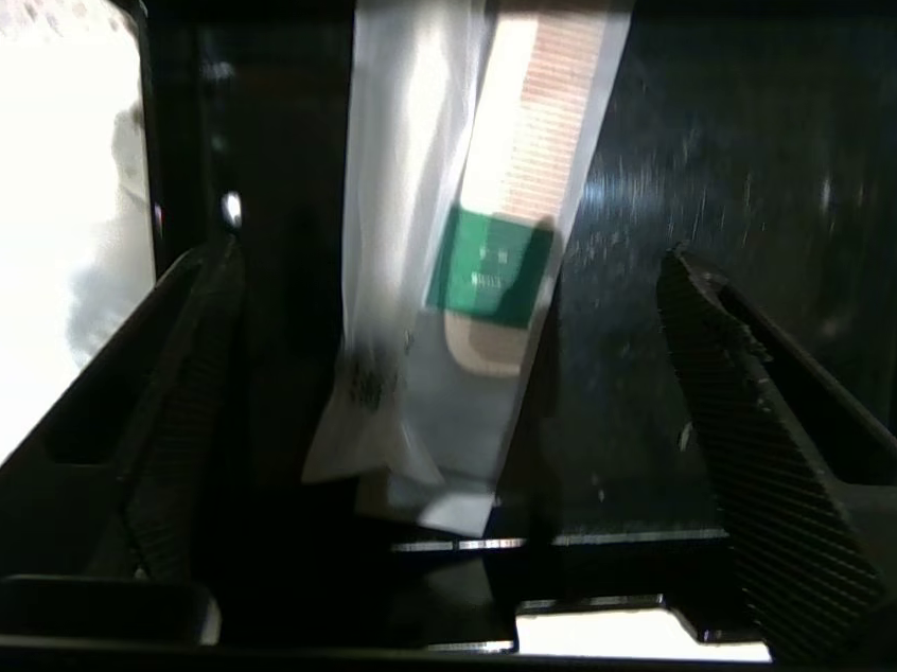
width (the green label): 3.0 cm
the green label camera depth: 18.8 cm
